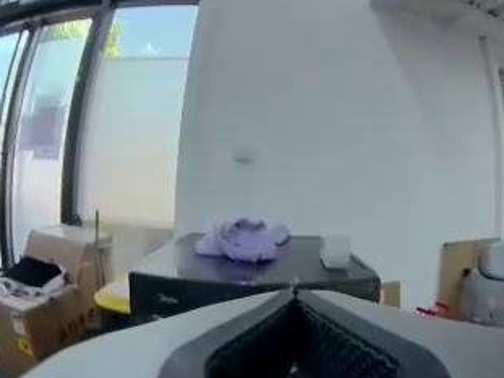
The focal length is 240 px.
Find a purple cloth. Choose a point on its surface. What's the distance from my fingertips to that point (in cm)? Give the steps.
Where the fingertips would meet: at (307, 287), depth ≈ 11.0 cm
Purple cloth: at (248, 242), depth ≈ 65.6 cm
Forward = object depth - fingertip depth = 65.6 - 11.0 = 54.6 cm
Right of the fingertips ≈ -12.4 cm
Down from the fingertips ≈ 13.4 cm
Straight-line distance = sqrt(forward^2 + right^2 + down^2) = sqrt(54.6^2 + (-12.4)^2 + 13.4^2) = 57.6 cm
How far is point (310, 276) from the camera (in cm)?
52.7
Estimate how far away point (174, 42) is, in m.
1.57
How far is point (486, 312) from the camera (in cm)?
115.7
